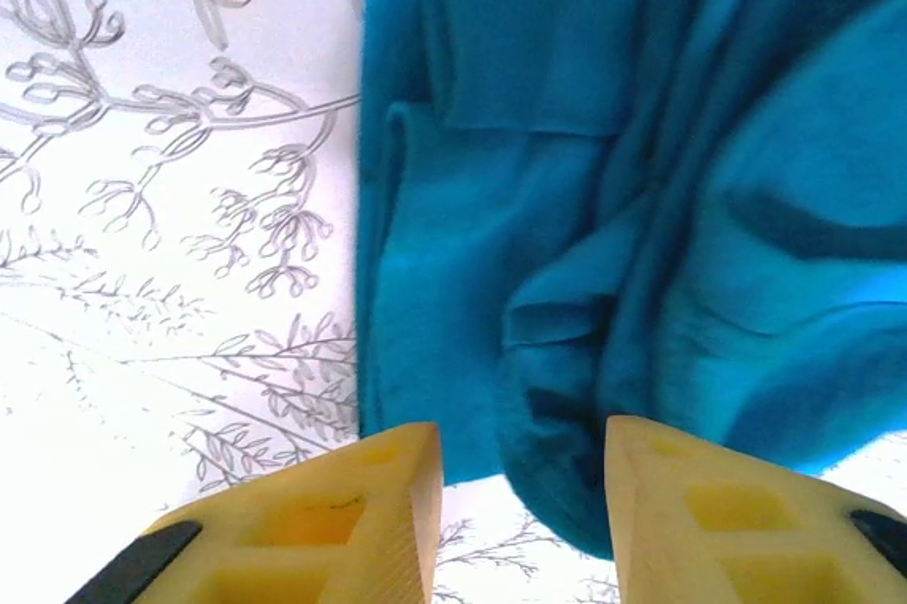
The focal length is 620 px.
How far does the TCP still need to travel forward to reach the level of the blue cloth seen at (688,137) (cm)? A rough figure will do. 6
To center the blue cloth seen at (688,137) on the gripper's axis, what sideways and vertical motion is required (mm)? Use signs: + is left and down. (-36, -30)
